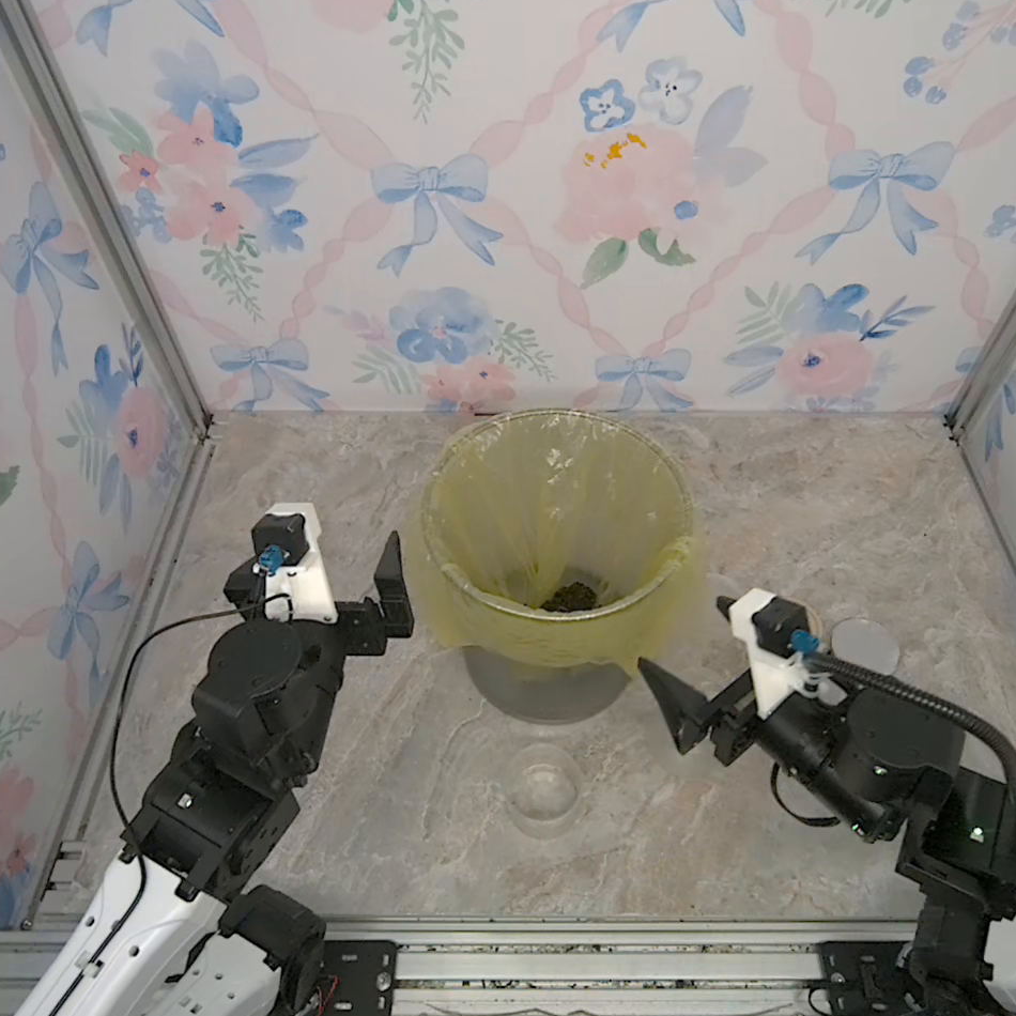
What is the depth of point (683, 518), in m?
0.769
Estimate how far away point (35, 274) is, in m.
0.878
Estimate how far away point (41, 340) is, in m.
0.891
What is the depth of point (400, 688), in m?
0.953
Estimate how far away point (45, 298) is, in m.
0.897
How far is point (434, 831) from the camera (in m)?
0.851
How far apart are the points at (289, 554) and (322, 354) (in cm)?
68.8
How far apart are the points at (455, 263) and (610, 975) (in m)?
0.850
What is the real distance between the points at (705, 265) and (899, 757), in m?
0.754
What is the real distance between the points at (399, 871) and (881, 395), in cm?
97.2
